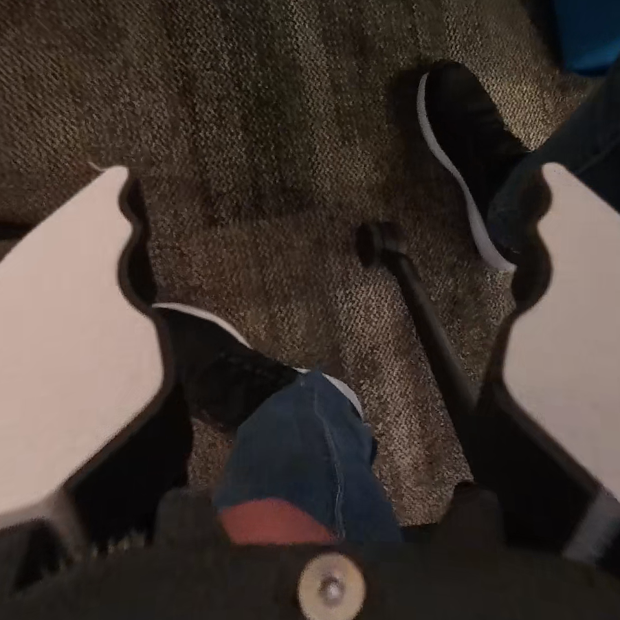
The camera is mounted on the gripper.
Q: If I'm looking through this camera, how far away is pixel (315, 414)?
A: It's roughly 44.5 centimeters from the lens.
Q: The black shoe located at (225, 368) closer than pixel (588, 452)? Return a boolean.
A: false
Q: Looking at this photo, what's the depth of pixel (71, 225)?
A: Around 10.2 centimeters.
Q: How far away from the viewer does pixel (412, 533) sit?
A: It's 43.8 centimeters away.
Q: Of pixel (222, 416) and pixel (324, 346), which lies nearer to the camera?
A: Pixel (222, 416) is closest.
Q: If you measured straight from the black shoe located at (225, 368) to pixel (222, 416) with a ruler, what would you get?
A: Roughly 5.0 centimeters.
Q: What depth does the camera see pixel (411, 249) at?
A: I'd say 77.3 centimeters.
